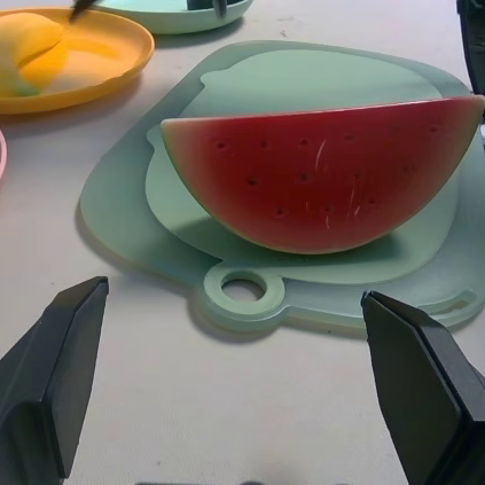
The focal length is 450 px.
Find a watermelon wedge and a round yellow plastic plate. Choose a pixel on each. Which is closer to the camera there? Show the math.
Watermelon wedge: pixel (318, 182), depth ≈ 18.5 cm
Round yellow plastic plate: pixel (103, 51), depth ≈ 39.9 cm
Comparison: 18.5 < 39.9
Answer: watermelon wedge
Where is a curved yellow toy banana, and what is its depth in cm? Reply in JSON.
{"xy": [7, 42], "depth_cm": 30.7}
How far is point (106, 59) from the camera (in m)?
0.388
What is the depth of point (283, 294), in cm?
18.9
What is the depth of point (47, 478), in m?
0.089
